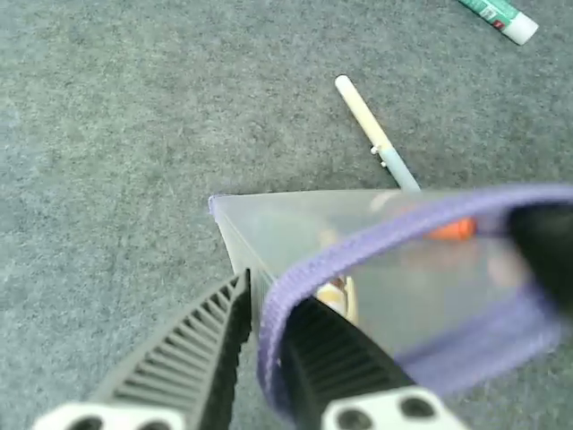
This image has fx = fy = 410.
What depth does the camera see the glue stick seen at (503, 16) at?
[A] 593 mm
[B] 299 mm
[B]
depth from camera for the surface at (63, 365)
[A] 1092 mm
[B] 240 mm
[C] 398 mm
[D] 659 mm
[B]
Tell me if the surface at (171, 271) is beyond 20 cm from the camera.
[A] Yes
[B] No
[A]
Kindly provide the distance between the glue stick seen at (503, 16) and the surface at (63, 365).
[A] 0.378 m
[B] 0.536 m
[A]
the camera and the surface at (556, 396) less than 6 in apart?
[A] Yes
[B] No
[B]
